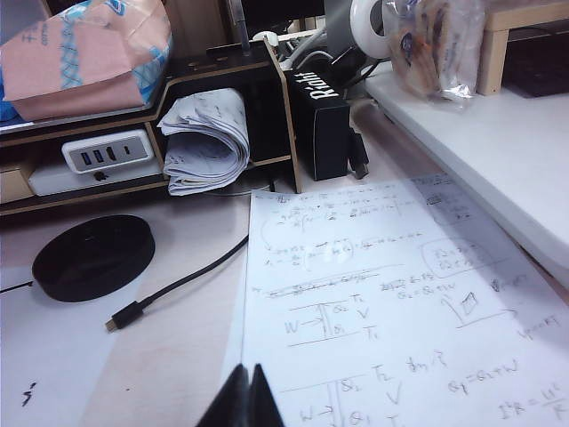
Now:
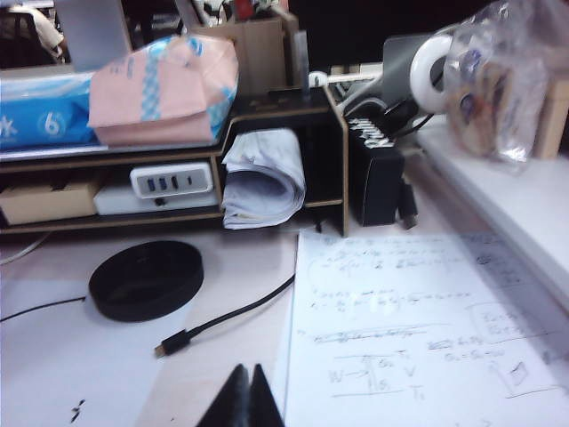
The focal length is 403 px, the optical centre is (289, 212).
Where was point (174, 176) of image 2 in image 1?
[109, 147]
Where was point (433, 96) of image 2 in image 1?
[375, 40]
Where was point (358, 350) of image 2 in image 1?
[313, 300]
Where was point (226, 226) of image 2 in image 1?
[171, 193]
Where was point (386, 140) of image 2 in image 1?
[332, 89]
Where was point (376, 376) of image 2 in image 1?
[331, 322]
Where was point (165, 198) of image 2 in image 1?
[105, 171]
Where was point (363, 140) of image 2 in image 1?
[308, 91]
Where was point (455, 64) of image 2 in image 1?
[392, 2]
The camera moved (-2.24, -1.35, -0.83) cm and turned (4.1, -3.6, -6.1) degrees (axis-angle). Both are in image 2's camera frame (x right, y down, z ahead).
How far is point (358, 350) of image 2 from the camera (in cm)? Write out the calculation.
Same point in image 1: (313, 300)
Lens distortion: small
Corrected for the turn = (313, 300) rotated by (-4.1, 3.6, 6.1) degrees = (328, 335)
Parallax in x = 328 - 358 = -30 px
Pixels from centre = 328 - 289 = 39 px
Depth = (focal length × move right - pixels from centre × move ahead) / parallax = (403 × (-2.24) - 39 × (-0.83)) / (-30) = (-902.72 - (-32.37)) / (-30) = -870.35 / (-30) = 29.0 cm
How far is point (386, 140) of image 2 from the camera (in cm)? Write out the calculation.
Same point in image 1: (332, 89)
Lens distortion: small
Corrected for the turn = (332, 89) rotated by (-4.1, 3.6, 6.1) degrees = (368, 125)
Parallax in x = 368 - 386 = -18 px
Pixels from centre = 368 - 289 = 79 px
Depth = (focal length × move right - pixels from centre × move ahead) / parallax = (403 × (-2.24) - 79 × (-0.83)) / (-18) = (-902.72 - (-65.57)) / (-18) = -837.15 / (-18) = 46.5 cm
